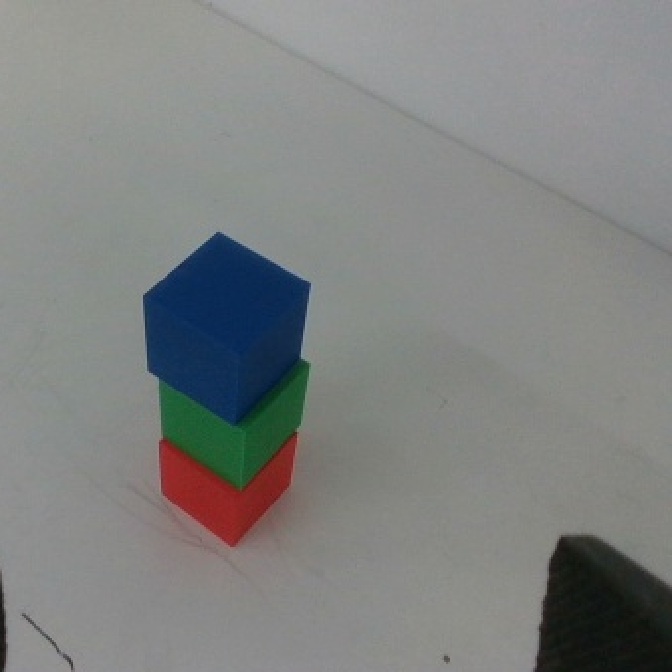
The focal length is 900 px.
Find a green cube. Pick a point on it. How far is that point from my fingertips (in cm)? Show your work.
Where the fingertips would meet: at (280, 593), depth ≈ 11.9 cm
Green cube: at (232, 447), depth ≈ 39.9 cm
Forward = object depth − fingertip depth = 39.9 − 11.9 = 28.0 cm
Right of the fingertips ≈ -0.6 cm
Down from the fingertips ≈ 1.0 cm
Total distance = √(forward² + right² + down²) = √(28.0² + (-0.6)² + 1.0²) = 28.0 cm
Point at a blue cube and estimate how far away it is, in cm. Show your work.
Position in the image: (226, 306)
Edges: (180, 389), (264, 259)
Size in the image = √((264 − 180)² + (389 − 259)²) = 155 px
Physical size ≈ 6.7 cm
Depth = focal length × physical size / size in the image = 900 × 6.7 / 155 = 38.9 cm
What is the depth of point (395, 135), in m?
0.68
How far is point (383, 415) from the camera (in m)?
0.53
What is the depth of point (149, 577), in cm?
45.7
